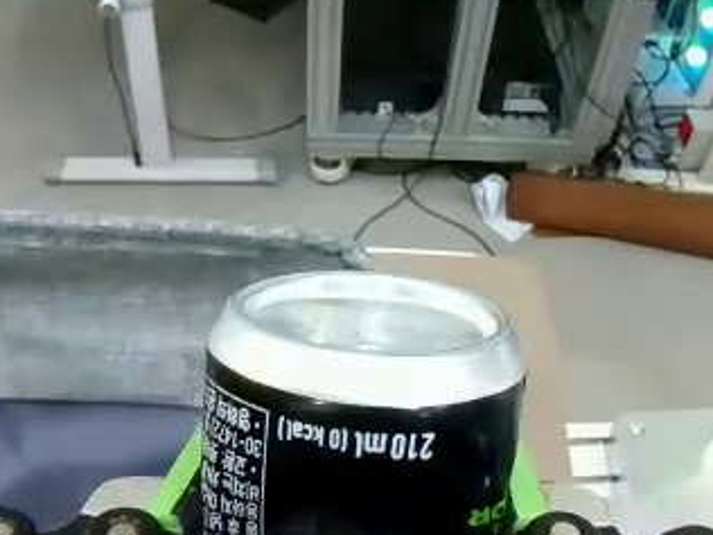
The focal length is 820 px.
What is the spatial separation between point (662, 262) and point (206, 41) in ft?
3.76

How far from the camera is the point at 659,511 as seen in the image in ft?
1.64

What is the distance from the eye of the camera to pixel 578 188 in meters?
1.54

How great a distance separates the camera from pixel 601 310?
4.734 feet

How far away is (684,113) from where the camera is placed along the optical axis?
1.58m

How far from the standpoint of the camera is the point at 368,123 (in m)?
1.58

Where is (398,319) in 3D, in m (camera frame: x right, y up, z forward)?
(0.006, -0.008, 0.121)

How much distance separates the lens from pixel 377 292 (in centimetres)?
12.9

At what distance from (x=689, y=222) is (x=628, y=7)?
1.425 ft

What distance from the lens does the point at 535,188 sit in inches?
60.52

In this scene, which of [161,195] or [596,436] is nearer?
[596,436]

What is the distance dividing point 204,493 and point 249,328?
25 millimetres

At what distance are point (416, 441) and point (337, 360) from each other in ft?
0.05

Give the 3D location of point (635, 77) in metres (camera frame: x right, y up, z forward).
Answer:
(0.569, 0.378, 1.566)

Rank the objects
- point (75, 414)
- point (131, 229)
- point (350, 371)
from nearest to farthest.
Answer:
point (350, 371), point (131, 229), point (75, 414)

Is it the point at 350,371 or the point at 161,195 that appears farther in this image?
the point at 161,195

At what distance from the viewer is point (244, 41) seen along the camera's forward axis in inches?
74.18

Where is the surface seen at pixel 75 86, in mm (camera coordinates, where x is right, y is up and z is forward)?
(-648, 417, 1784)

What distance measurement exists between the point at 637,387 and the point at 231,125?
972 mm

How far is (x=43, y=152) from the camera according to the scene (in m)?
1.65

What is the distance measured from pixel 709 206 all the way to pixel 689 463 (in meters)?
1.13

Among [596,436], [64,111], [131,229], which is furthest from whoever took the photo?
[64,111]
